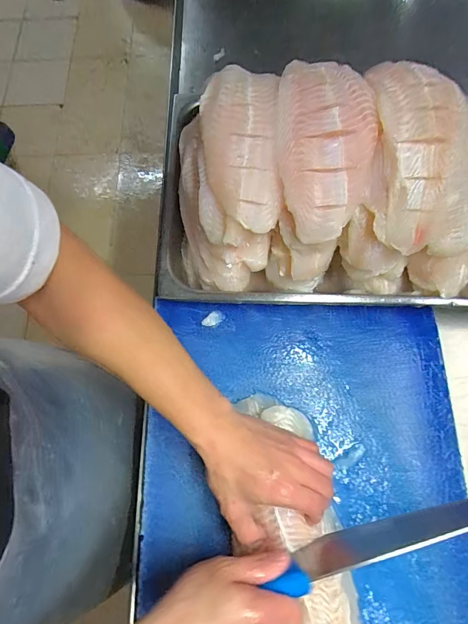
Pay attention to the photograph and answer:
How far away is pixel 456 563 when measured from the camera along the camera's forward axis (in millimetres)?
391

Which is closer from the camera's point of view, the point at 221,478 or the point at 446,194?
the point at 221,478

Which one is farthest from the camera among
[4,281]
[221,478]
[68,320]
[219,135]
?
[219,135]

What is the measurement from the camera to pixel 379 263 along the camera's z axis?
1.379 ft

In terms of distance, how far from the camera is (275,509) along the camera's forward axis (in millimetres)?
365

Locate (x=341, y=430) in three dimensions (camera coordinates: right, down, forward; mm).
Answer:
(130, 144, 428)

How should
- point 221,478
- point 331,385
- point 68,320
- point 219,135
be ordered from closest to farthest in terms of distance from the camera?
point 68,320 → point 221,478 → point 219,135 → point 331,385

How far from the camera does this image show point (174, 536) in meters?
0.385

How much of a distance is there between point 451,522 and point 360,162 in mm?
354

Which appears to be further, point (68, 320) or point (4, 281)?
point (68, 320)

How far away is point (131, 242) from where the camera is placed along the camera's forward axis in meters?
1.563

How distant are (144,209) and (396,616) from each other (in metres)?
1.441

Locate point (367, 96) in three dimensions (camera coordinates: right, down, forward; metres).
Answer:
(0.142, -0.229, 0.376)

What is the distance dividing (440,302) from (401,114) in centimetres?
23.0

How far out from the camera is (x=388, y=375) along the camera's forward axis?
45.0 cm

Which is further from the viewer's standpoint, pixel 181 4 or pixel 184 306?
pixel 181 4

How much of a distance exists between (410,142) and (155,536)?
494 millimetres

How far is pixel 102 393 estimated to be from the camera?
1.436 ft

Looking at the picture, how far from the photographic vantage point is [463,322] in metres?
0.502

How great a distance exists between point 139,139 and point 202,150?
5.336ft

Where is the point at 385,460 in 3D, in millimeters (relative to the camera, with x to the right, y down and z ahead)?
(180, 177, 421)

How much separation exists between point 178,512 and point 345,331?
0.970 feet

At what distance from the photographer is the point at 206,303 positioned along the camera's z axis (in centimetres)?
45.5
